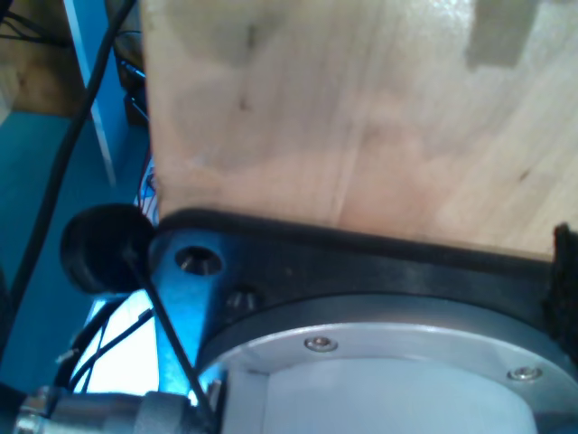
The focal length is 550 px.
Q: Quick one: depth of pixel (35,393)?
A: 6.2 inches
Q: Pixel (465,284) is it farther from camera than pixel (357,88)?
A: yes
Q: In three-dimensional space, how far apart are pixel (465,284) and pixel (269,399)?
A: 2.3 inches
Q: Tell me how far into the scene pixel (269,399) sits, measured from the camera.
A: 5.7 inches
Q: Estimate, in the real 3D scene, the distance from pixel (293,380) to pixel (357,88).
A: 3.1 inches
